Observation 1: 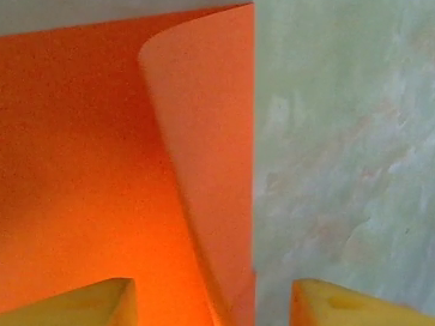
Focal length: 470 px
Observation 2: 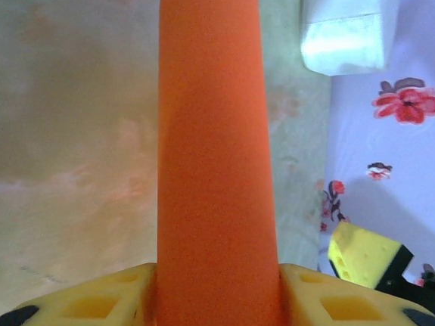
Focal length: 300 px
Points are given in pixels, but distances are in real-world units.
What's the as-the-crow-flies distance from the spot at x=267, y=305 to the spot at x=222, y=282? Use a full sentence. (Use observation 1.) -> distance from the spot at x=267, y=305 to the spot at x=222, y=282 is roughly 4.1 cm
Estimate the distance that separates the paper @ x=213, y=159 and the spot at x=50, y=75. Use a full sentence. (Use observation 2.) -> The distance separating the paper @ x=213, y=159 and the spot at x=50, y=75 is roughly 7.5 cm.
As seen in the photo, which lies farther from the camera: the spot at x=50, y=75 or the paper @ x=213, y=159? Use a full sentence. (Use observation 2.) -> Between the spot at x=50, y=75 and the paper @ x=213, y=159, the more distant from the lens is the spot at x=50, y=75.
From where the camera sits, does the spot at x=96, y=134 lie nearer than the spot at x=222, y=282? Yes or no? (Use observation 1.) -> yes
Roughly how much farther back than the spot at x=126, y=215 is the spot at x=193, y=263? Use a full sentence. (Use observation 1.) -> From the camera, the spot at x=193, y=263 is more distant than the spot at x=126, y=215 by 2.6 cm.
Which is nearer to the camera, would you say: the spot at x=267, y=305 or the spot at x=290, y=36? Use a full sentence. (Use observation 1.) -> Of the spot at x=290, y=36 and the spot at x=267, y=305, the one nearer the lens is the spot at x=290, y=36.
